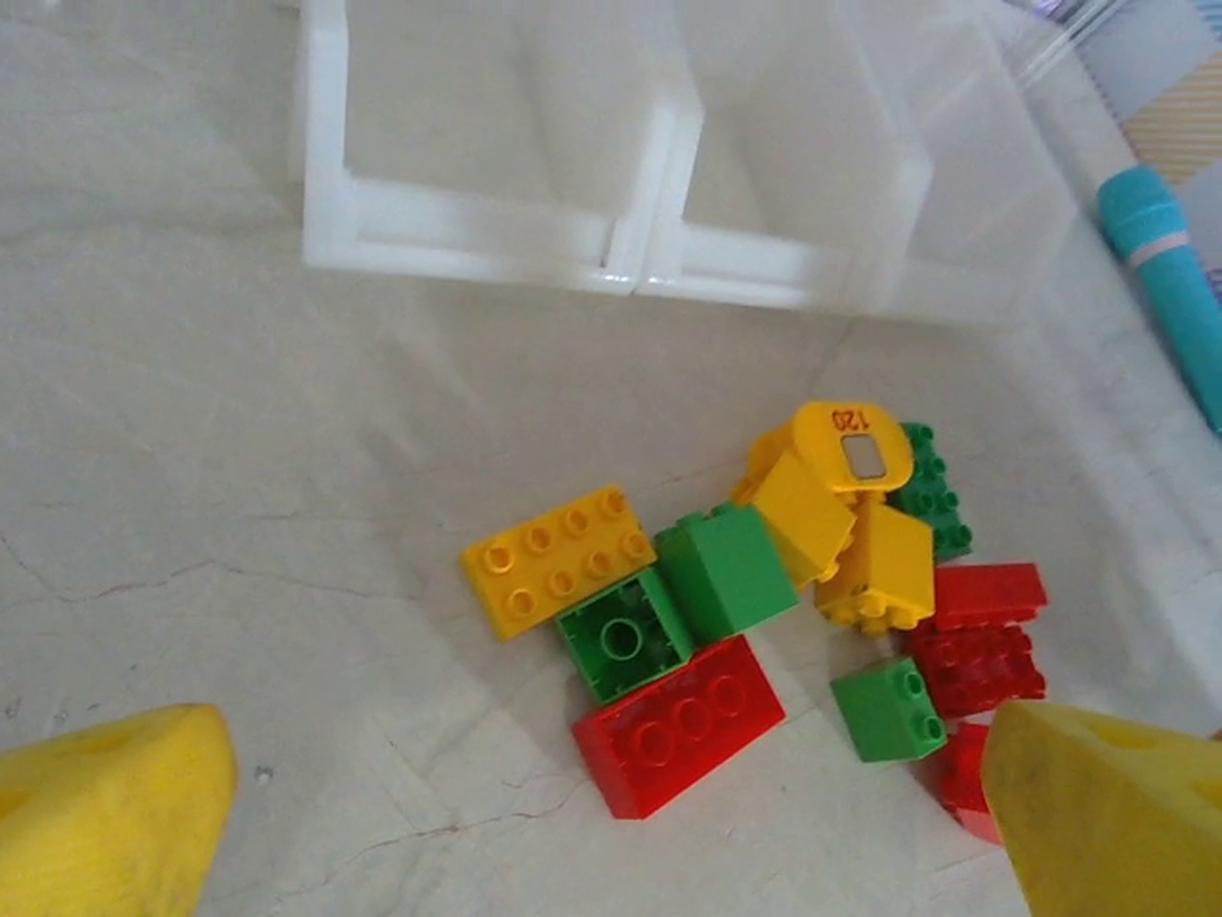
For a viewer looking at a mirror reflection of this photo, which item sits on the right-hand side, the yellow two-by-four brick at column 531, row 572 or the small green brick at column 884, row 702? Format: JSON
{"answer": "the yellow two-by-four brick"}

From the camera's view, the space between the yellow two-by-four brick at column 531, row 572 and the small green brick at column 884, row 702 lies on which side of the yellow two-by-four brick at column 531, row 572, left or right? Format: JSON
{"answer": "right"}

